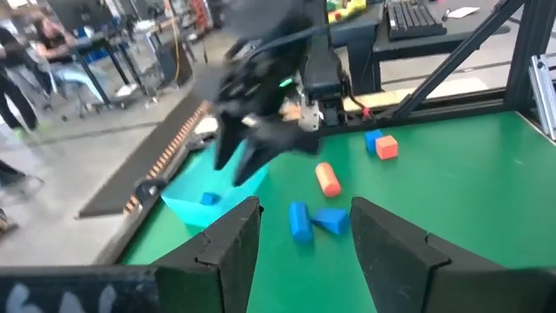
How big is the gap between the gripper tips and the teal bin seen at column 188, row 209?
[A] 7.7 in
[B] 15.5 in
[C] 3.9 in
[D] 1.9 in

[B] 15.5 in

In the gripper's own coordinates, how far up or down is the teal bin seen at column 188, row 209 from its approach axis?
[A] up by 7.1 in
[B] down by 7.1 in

[B] down by 7.1 in

